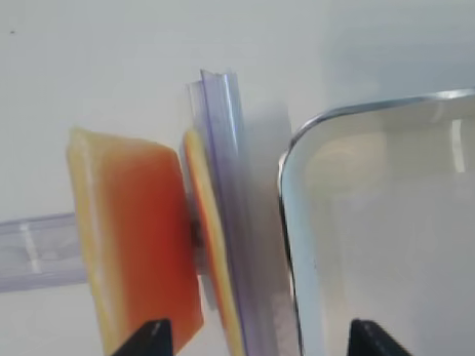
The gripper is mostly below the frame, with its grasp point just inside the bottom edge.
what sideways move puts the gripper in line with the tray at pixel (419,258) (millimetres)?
73 right

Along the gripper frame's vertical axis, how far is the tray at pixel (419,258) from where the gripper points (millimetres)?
26 down

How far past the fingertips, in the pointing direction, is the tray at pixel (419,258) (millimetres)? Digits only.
100

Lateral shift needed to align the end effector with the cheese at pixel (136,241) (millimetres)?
39 left

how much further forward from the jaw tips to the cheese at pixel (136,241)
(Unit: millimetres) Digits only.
47

